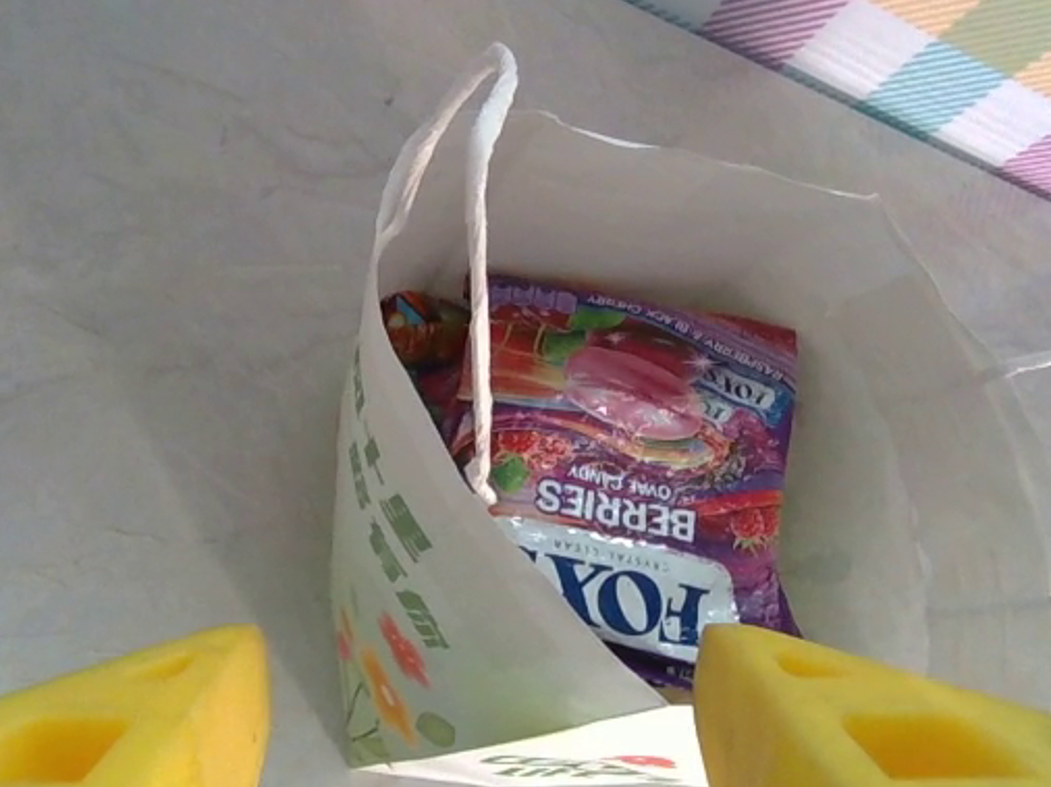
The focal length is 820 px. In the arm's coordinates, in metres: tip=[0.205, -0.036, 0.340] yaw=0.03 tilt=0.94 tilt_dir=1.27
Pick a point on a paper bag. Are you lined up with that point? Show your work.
Paper bag: at (476, 680)
Where the gripper would land if it went straight down: (189, 709)
Error right in the image ≈ 0.054 m
Error up in the image ≈ 0.004 m
Image right, in the arm's axes = (cos(yaw), sin(yaw)) = (cos(0.03), sin(0.03)) = (1.000, 0.030)
Image up, in the arm's axes = (-sin(yaw), cos(yaw)) = (-0.030, 1.000)
Move = error right × image right + error up × image up = 0.054 × (1.000, 0.030) + 0.004 × (-0.030, 1.000) = (0.054, 0.006) m
Target = tip + move = (0.205, -0.036) + (0.054, 0.006) = (0.259, -0.030) m
Distance to move = √(0.054² + 0.006²) = 0.054 m
Lined up (within 0.02 m)? 0.054 ≥ 0.02, so no
